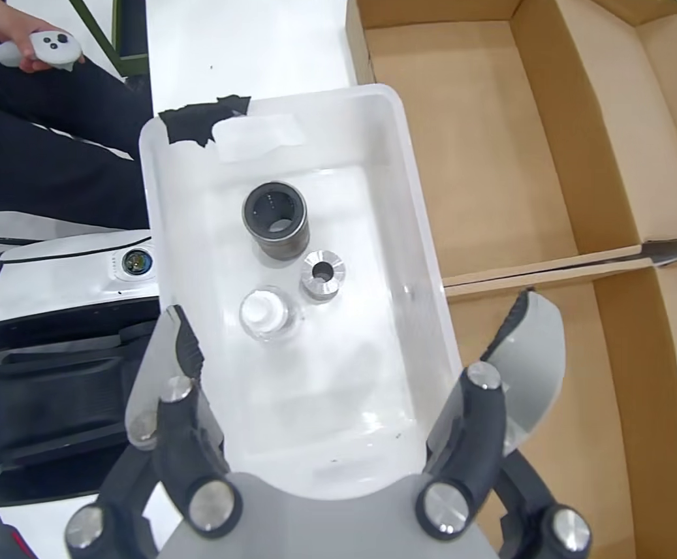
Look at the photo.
[request] please estimate depth for the surface at (579, 73)
Measure in millimeters. A rough figure will do.
[reply] approx. 294mm
[request] how far behind the dark cylindrical sleeve at (275, 219), depth-wise, is the surface at (90, 499), in millimeters? A rough figure will do.
[reply] approx. 176mm
[request] Could you estimate how far the translucent plastic tray at (358, 209) is from the camera, in millimeters? A rough figure will do.
[reply] approx. 328mm
[request] Estimate, in the real 3D scene, the distance from the translucent plastic tray at (358, 209) to the dark cylindrical sleeve at (275, 219). Measure in millimeters. A rough figure will do.
[reply] approx. 89mm
[request] What's the range from the camera to the surface at (148, 149), in millimeters? A rough figure will do.
[reply] approx. 230mm
